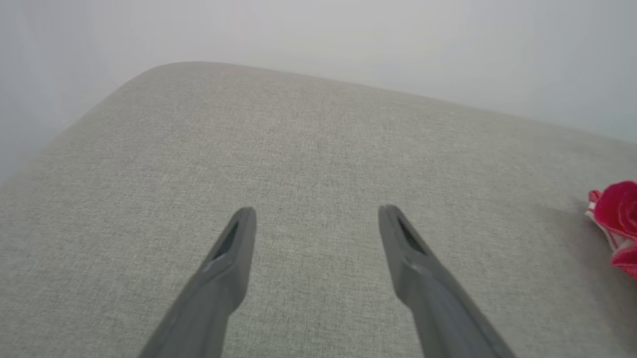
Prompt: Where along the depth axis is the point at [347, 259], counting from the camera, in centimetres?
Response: Approximately 20.9 cm

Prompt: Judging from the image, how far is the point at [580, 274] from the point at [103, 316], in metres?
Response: Approximately 0.316 m

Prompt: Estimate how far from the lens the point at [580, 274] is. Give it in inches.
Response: Approximately 8.7 in

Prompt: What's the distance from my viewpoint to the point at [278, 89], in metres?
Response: Approximately 0.393 m

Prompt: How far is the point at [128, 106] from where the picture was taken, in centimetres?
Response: Approximately 32.9 cm

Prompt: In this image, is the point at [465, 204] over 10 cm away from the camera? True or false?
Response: True

